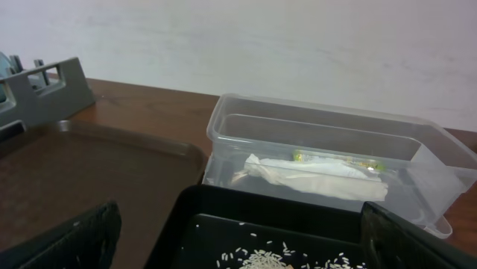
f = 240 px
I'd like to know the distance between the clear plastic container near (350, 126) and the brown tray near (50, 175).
17.4 in
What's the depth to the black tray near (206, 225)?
11.2 in
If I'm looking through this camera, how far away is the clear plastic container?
14.9 in
